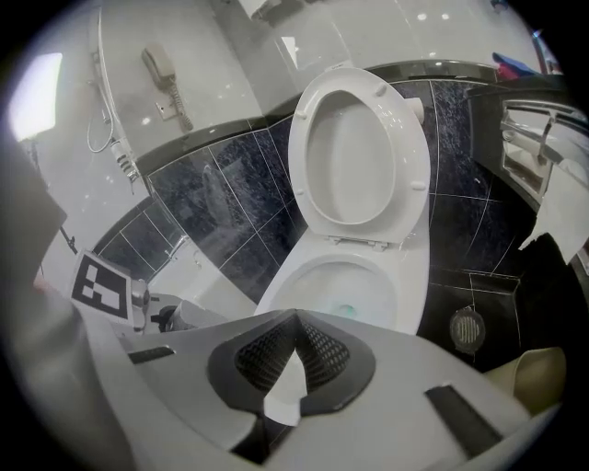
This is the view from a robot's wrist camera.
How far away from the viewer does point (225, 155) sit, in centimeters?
45.4 centimeters

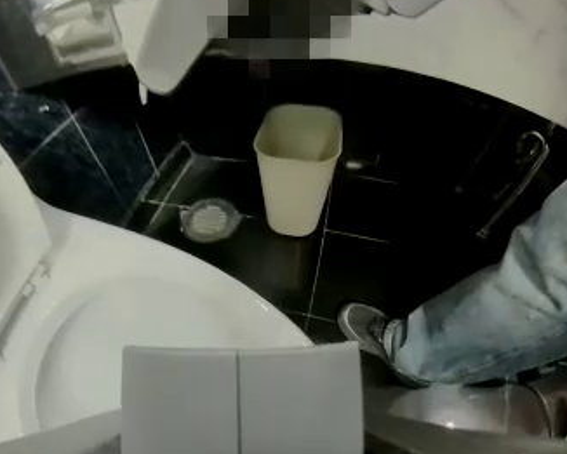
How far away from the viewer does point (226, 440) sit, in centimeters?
5.5 centimeters

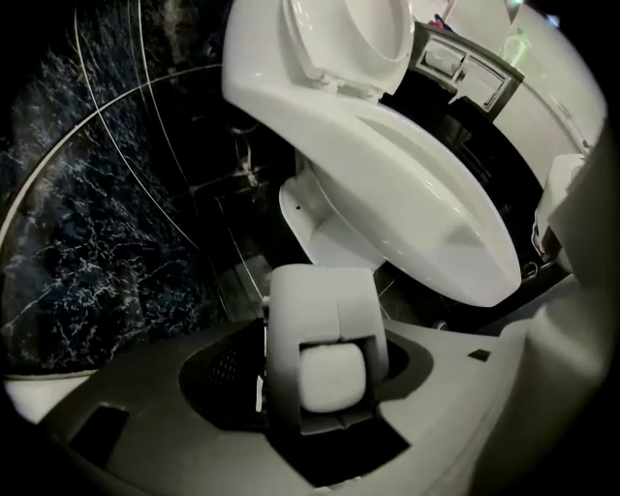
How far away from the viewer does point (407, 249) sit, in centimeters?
12.5 centimeters

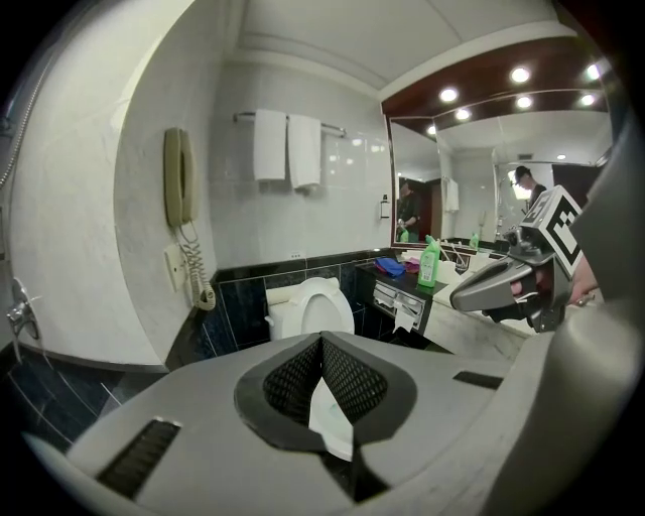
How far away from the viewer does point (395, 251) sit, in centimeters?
112.0 centimeters

